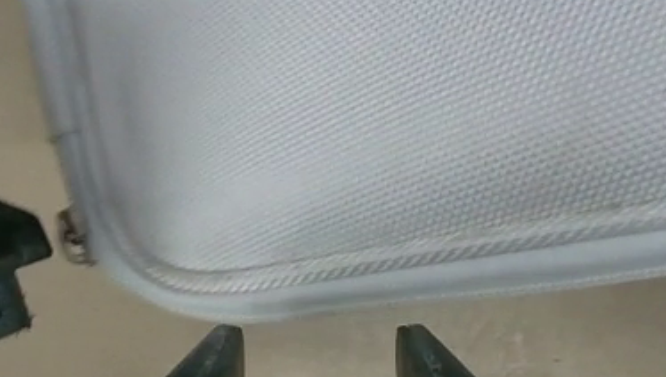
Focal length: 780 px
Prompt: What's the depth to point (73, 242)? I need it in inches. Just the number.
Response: 7.5

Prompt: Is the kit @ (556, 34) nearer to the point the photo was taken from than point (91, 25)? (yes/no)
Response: yes

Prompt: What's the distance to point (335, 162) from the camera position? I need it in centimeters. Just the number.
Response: 15.4

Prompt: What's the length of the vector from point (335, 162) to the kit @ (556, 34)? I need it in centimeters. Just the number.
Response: 4.7

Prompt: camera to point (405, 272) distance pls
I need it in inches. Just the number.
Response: 5.9

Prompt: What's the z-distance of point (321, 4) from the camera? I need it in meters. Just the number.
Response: 0.154

